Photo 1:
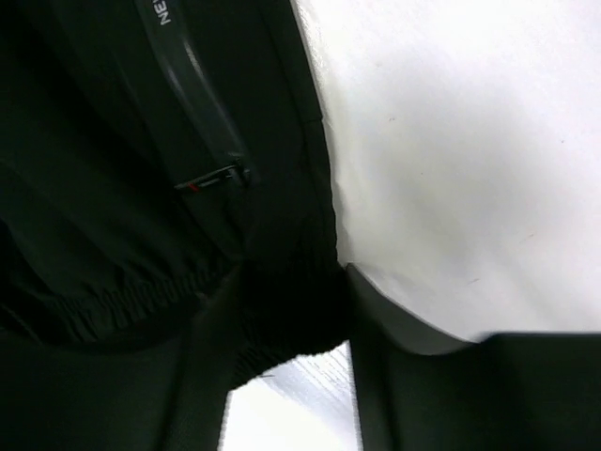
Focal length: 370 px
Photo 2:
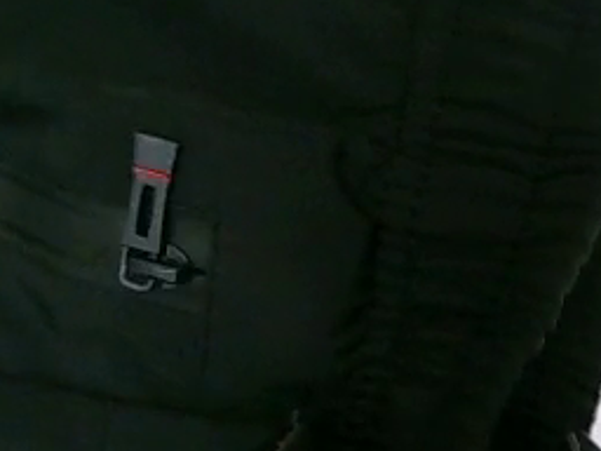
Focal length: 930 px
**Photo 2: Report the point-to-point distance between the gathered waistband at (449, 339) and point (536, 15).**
5.5 cm

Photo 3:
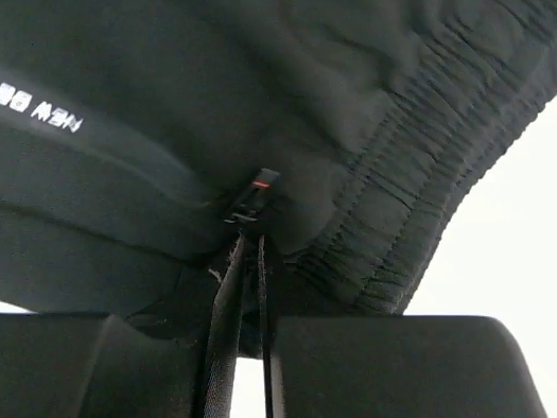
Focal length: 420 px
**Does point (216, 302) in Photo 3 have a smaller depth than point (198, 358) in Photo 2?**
yep

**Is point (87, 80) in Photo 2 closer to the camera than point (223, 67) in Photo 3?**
nope

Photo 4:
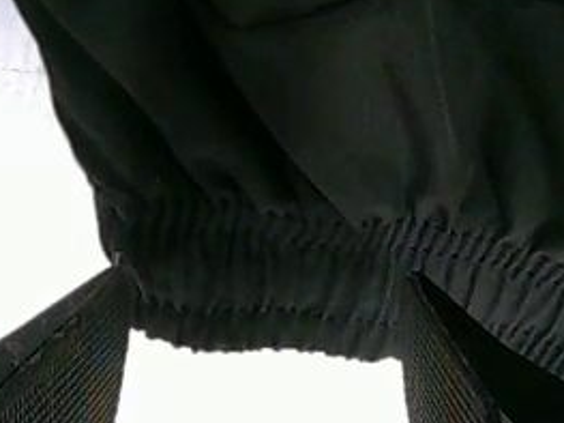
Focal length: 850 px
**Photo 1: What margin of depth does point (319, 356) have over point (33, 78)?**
3.6 cm

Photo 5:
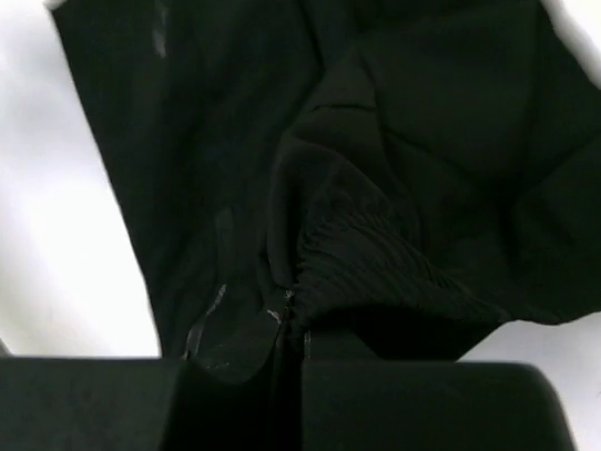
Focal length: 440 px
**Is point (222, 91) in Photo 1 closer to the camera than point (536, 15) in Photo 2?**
yep

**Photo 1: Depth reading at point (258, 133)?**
13.1 cm

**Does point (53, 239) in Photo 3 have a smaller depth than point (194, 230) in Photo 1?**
yep

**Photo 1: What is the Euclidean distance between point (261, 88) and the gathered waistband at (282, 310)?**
8.5 cm

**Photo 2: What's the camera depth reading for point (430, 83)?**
15.3 cm

